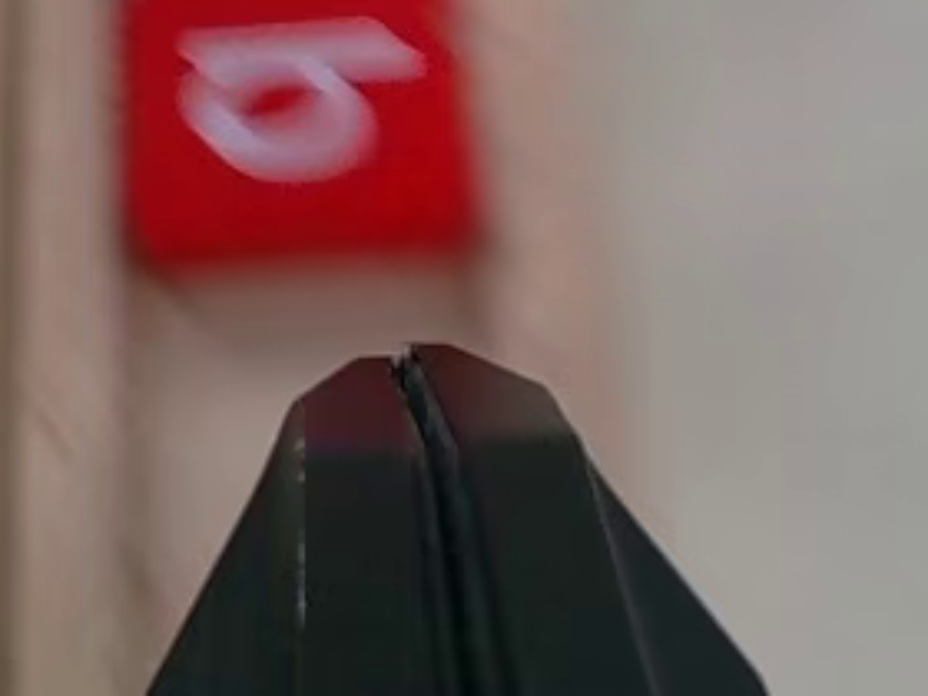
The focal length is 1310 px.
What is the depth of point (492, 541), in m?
0.067
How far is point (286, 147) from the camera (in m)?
0.110
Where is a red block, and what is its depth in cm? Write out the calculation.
Location: (296, 124)
Edge pixels: (128, 109), (459, 92)
Apparent span = sqrt((459 - 128)**2 + (109 - 92)**2) = 331 px
Real span ~ 2.8 cm
Distance from the camera = focal length * real span / apparent span = 1310 * 2.8 / 331 = 11.1 cm
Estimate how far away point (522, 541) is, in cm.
6.7
